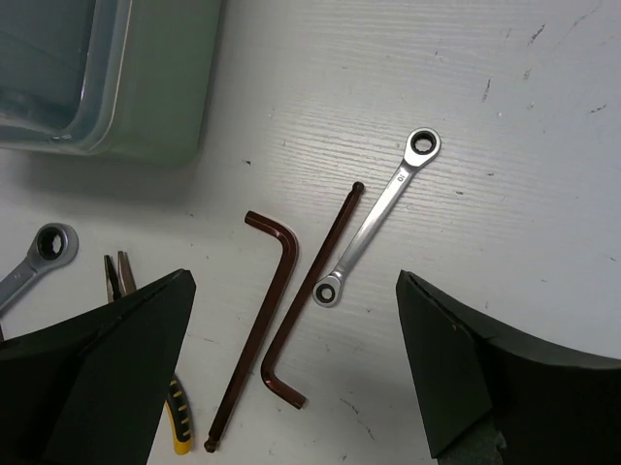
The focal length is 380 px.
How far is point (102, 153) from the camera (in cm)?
20.6
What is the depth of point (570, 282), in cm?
22.8
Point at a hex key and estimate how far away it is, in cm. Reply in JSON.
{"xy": [255, 220], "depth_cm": 27.8}
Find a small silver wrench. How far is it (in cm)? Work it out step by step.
Location: (423, 144)
Opposite edges: (317, 302), (433, 130)
Size in pixels = √((433 - 317)² + (302 - 130)²) = 207 px
Real size ≈ 13.9 cm
Depth = focal length × real size / size in pixels = 380 × 13.9 / 207 = 25.5 cm
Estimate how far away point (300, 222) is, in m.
0.27
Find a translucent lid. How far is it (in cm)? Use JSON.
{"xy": [40, 115], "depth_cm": 17.5}
